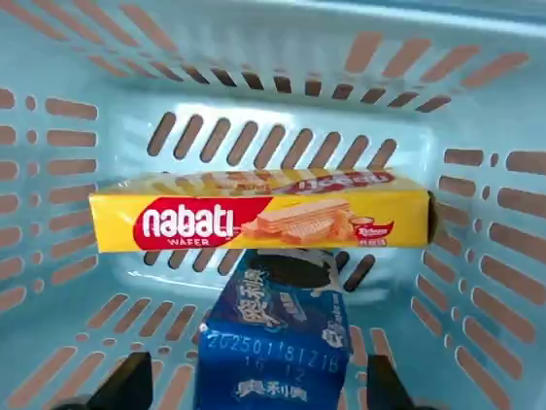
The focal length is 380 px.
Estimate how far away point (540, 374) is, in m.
0.162
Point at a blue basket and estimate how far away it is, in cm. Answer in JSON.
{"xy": [494, 242], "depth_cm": 20.4}
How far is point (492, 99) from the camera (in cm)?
20.0
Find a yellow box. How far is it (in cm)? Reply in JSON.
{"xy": [260, 222], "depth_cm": 21.3}
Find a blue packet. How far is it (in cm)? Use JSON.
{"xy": [272, 375], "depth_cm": 14.8}
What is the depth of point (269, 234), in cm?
21.4
